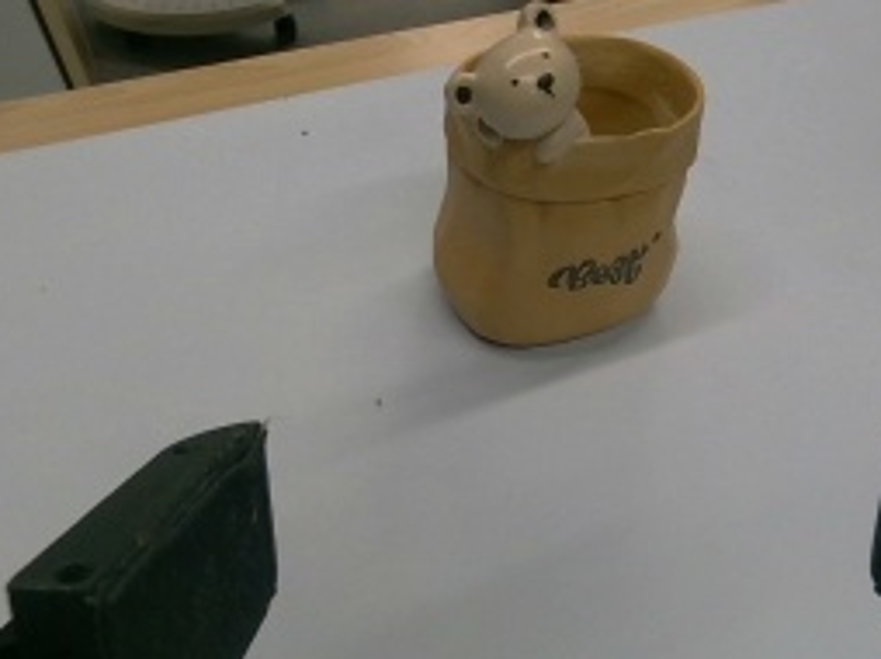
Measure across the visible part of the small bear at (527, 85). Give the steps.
True size ≈ 3.2 cm
Endpoints: (493, 48), (576, 136)
Size in the image = sqrt((576 - 493)^2 + (136 - 48)^2) = 121 px
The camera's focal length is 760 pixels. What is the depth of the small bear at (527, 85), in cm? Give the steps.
Depth = focal length * true size / size in the image = 760 * 3.2 / 121 = 20.1 cm
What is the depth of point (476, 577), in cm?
20.5
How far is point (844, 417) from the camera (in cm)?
24.5
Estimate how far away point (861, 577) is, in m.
0.207
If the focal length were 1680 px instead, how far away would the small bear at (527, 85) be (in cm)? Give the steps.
Depth = focal length * true size / size in the image = 1680 * 3.2 / 121 = 44.4 cm
